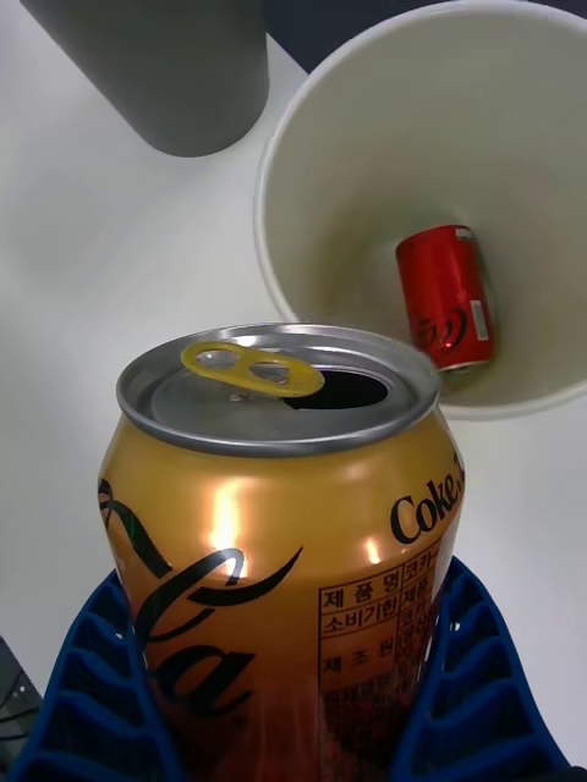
Compared to 2 inches, is the small red can at (446, 296) wider? Reply YES or NO.
YES.
What does the small red can at (446, 296) measure lengthwise?
~4.6 inches.
Checking: how far is the small red can at (446, 296) from my camera right now?
~15.5 inches.
